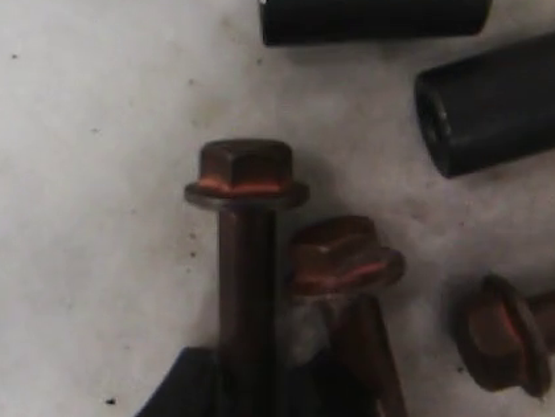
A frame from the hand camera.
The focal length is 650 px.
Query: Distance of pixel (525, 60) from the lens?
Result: 10.0 cm
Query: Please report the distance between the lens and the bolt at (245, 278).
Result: 10.5 cm
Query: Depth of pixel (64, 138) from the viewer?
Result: 11.4 cm
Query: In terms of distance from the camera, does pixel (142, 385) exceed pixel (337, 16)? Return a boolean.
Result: true
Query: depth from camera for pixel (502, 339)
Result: 10.7 cm
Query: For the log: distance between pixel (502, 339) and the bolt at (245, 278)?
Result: 4.2 cm
